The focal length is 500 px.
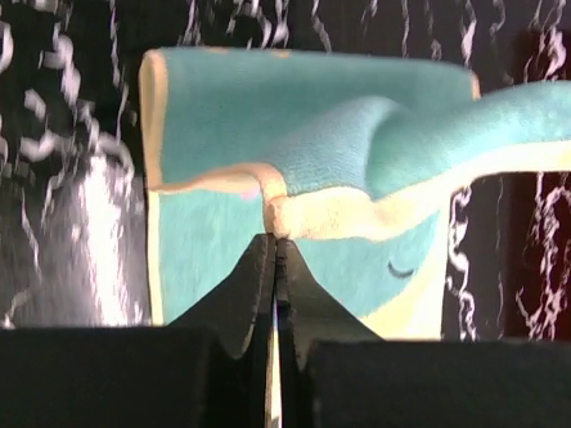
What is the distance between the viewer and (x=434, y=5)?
366mm

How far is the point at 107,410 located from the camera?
3.2 centimetres

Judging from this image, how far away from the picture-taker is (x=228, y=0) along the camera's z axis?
282 mm

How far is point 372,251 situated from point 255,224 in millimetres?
101

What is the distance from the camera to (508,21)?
0.413m

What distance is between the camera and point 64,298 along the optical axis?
0.265 metres

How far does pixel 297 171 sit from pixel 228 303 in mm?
65

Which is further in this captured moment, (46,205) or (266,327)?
(46,205)

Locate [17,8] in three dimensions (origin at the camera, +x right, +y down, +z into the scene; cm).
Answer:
(-12.6, -9.7, 22.8)

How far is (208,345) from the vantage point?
0.040 m

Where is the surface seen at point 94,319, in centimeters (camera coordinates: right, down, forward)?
(-10.4, 5.7, 27.5)

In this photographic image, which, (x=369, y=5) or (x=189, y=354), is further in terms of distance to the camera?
(x=369, y=5)

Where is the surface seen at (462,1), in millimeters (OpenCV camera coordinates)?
(138, -165, 381)

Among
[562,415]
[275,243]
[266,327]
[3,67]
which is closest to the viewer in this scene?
[562,415]

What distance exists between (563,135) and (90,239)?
247 millimetres

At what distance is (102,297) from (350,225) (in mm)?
169

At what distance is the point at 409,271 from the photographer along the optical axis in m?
0.393

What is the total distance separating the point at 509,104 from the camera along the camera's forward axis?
22.4cm

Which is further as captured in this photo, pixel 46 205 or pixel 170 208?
pixel 170 208

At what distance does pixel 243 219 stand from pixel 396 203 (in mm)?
143

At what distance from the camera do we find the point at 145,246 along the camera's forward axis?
0.282 meters

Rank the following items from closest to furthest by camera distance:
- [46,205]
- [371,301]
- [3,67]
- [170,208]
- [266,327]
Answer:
[266,327]
[3,67]
[46,205]
[170,208]
[371,301]

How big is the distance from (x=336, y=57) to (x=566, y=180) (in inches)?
12.47
